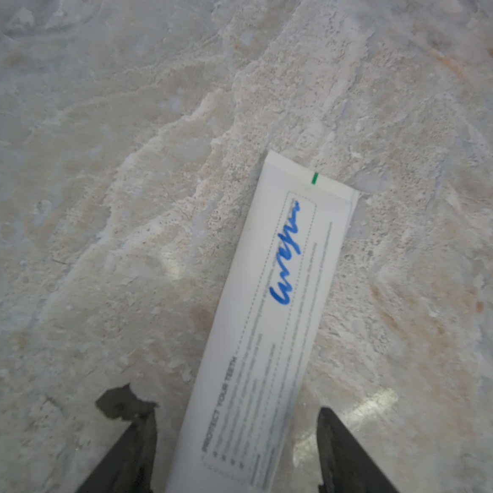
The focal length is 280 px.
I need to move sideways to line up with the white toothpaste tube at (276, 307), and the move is 0.6 inches right.
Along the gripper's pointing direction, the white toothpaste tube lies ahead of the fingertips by 1.4 inches.
